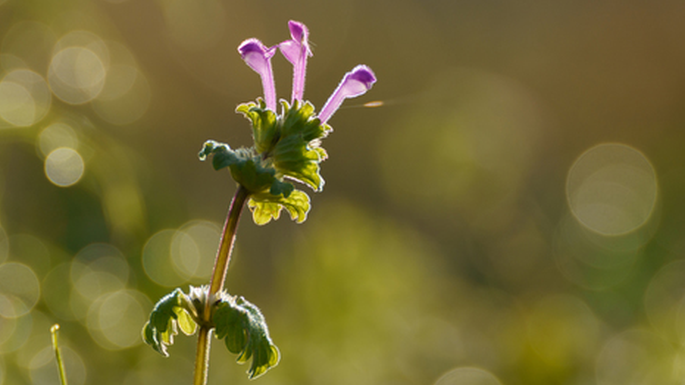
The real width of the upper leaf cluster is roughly 23 mm.
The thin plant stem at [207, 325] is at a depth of 172 mm.
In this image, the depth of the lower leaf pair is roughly 169 mm.
